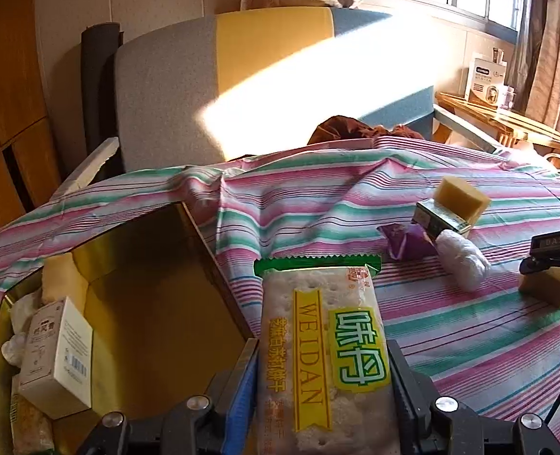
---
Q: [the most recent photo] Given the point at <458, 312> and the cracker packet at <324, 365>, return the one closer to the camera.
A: The cracker packet at <324, 365>.
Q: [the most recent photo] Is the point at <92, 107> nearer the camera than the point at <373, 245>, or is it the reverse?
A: The point at <373, 245>.
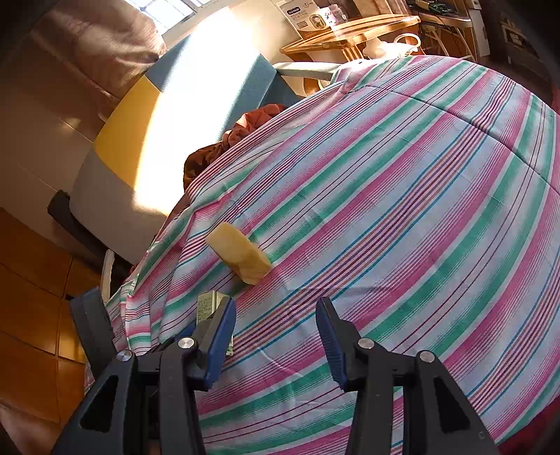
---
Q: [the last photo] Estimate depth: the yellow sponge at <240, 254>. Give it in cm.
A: 20.3 centimeters.
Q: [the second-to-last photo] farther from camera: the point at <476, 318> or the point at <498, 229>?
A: The point at <498, 229>.
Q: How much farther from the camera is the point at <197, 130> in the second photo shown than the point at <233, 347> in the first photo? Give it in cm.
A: 47.2 centimeters.
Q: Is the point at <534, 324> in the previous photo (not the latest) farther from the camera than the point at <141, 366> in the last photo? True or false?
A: True.
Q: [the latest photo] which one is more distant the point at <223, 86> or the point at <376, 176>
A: The point at <223, 86>.
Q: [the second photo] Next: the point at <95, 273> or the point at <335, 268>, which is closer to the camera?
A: The point at <335, 268>.
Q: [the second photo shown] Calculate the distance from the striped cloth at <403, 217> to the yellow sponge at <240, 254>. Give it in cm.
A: 16.2 centimeters.
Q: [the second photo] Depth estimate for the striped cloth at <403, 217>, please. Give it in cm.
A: 18.0 centimeters.
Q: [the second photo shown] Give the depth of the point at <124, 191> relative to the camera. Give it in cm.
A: 74.5 centimeters.
